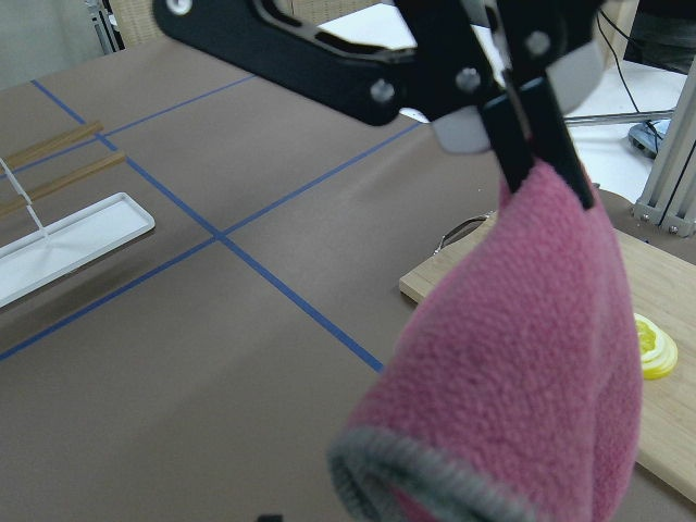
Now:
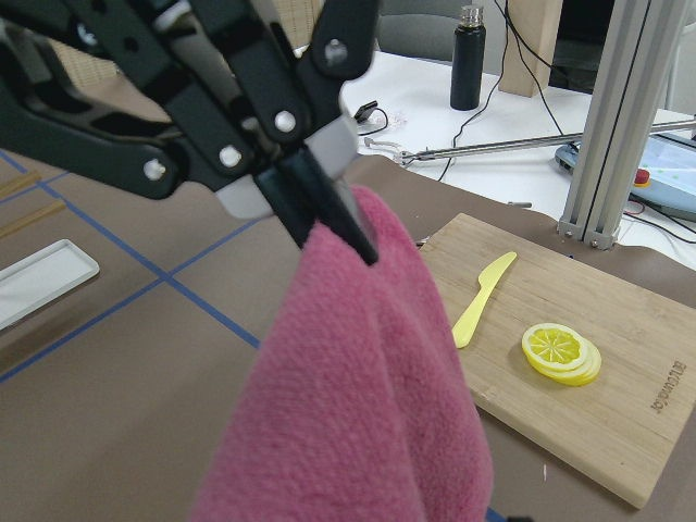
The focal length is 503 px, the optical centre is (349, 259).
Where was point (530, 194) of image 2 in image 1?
[598, 174]
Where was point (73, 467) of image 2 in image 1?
[125, 416]
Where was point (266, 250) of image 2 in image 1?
[321, 215]
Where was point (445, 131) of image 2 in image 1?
hidden
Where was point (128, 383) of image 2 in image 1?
[180, 338]
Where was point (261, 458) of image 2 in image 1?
moved
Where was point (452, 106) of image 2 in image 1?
hidden
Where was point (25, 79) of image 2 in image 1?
moved
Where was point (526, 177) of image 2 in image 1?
[595, 156]
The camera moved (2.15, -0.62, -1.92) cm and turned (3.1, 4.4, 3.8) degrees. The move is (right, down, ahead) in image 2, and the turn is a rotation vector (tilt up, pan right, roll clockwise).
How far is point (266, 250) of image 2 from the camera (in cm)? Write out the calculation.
Same point in image 1: (321, 215)
Lens distortion: small
Without the rotation = (321, 215) rotated by (-3.1, -4.4, -3.8) degrees = (280, 245)
Shift in x = 280 - 266 = 14 px
Pixels from centre = 280 - 349 = -69 px
Depth = (focal length * move right - pixels from centre * move ahead) / shift = (503 * 2.15 - (-69) * (-1.92)) / 14 = (1081.45 - 132.48) / 14 = 948.97 / 14 = 67.8 cm
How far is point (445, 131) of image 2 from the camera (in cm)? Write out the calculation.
Same point in image 1: hidden, so can't triangulate
Depth ~ 116.3 cm
